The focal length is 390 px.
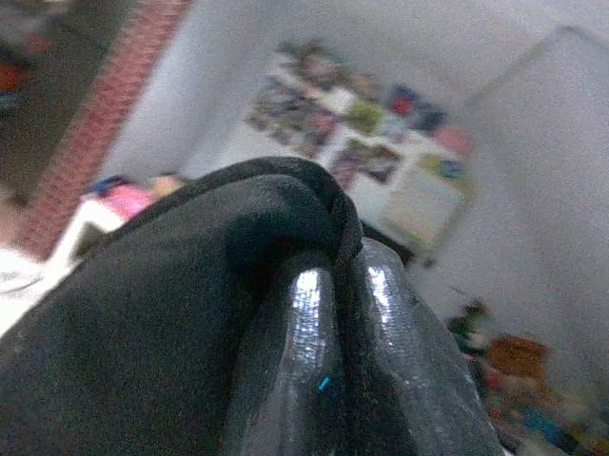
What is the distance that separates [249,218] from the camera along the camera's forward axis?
78 millimetres

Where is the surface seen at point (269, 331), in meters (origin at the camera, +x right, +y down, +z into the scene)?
(-0.006, 0.017, 0.063)

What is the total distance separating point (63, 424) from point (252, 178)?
58 mm

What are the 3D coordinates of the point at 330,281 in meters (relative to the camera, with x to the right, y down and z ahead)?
(0.005, 0.010, 0.073)

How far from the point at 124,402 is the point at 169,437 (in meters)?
0.010

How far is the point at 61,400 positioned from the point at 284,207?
0.176ft

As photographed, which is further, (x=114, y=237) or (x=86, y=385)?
(x=114, y=237)

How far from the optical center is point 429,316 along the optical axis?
0.212 feet

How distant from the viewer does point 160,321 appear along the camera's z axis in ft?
0.231

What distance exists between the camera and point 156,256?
7.6 centimetres

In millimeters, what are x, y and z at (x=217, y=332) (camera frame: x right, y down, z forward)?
(-16, 19, 71)

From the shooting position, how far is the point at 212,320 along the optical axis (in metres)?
0.071

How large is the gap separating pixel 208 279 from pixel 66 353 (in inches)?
1.15

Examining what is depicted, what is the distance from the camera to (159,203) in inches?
3.89

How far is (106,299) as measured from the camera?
0.242 feet

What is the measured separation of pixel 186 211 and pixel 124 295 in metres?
0.023

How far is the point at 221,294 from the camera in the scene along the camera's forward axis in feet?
0.244

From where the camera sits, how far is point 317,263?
0.075 meters

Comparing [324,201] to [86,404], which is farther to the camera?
[324,201]
